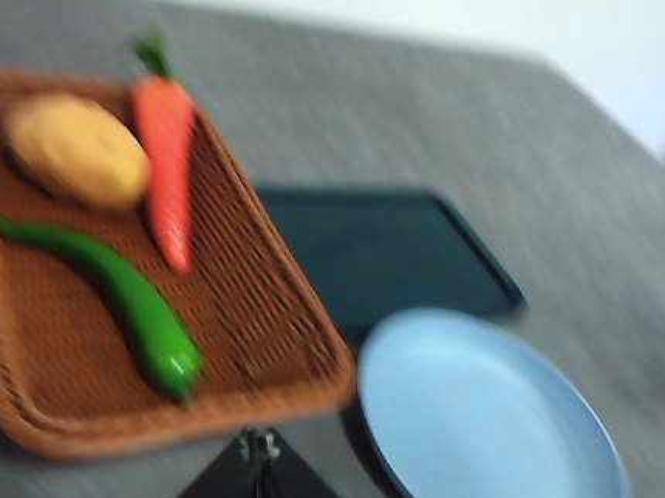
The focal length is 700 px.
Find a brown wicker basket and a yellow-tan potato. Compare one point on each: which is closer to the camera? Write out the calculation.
Brown wicker basket: pixel (48, 387), depth ≈ 37.3 cm
Yellow-tan potato: pixel (79, 149), depth ≈ 43.7 cm
Compare the depths: 37.3 < 43.7
Closer: brown wicker basket
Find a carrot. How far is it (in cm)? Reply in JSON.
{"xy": [166, 155], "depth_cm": 47.4}
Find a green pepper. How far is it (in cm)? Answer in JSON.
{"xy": [116, 294], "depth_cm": 40.8}
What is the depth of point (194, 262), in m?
0.48
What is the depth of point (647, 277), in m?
0.75
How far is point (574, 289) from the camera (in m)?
0.68
